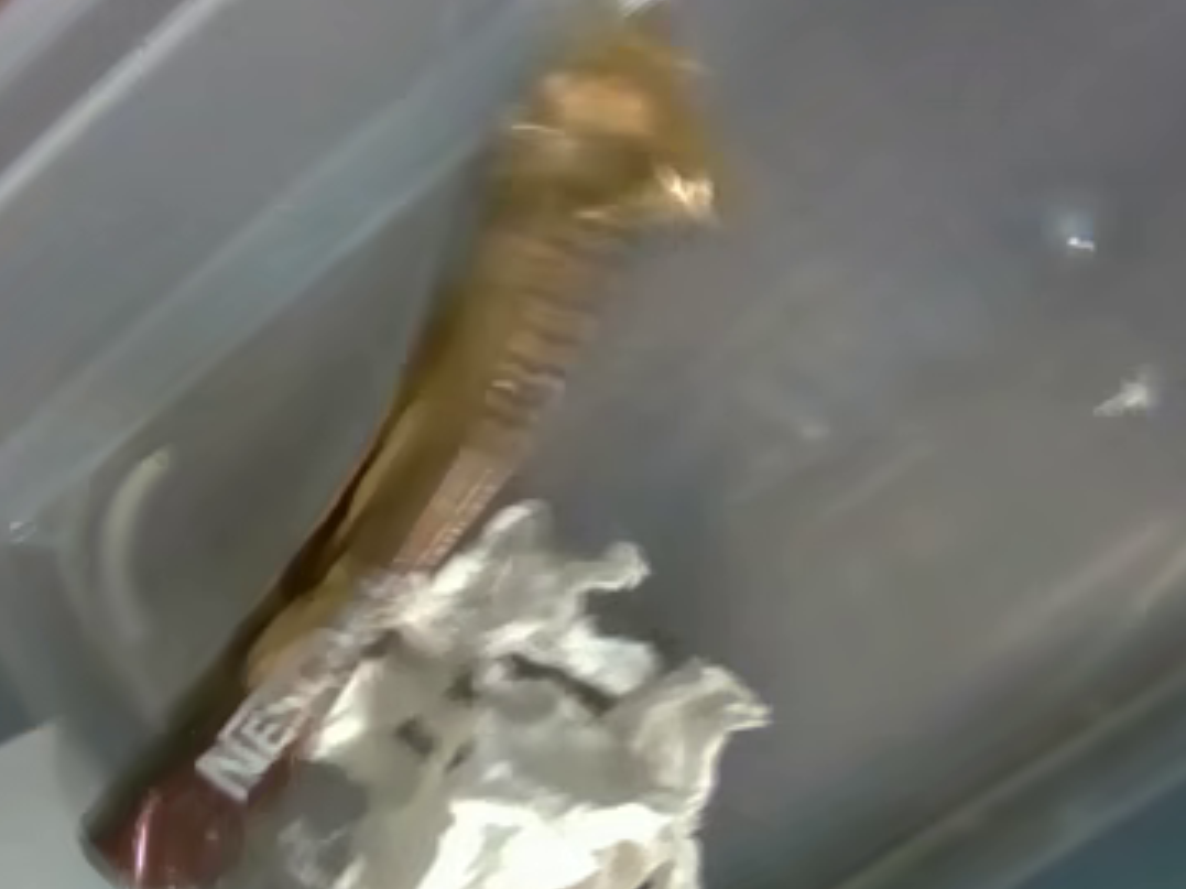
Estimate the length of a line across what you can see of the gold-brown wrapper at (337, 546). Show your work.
Real size ≈ 17.8 cm
Edge pixels: (105, 870), (686, 62)
Apparent size = sqrt((686 - 105)^2 + (870 - 62)^2) = 995 px
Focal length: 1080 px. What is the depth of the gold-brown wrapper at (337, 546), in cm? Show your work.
Distance from the camera = focal length * real size / apparent size = 1080 * 17.8 / 995 = 19.3 cm
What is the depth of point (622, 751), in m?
0.19
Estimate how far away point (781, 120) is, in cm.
19.7
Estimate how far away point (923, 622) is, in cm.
20.6
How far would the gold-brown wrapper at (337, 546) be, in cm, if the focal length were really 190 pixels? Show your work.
Distance from the camera = focal length * real size / apparent size = 190 * 17.8 / 995 = 3.4 cm
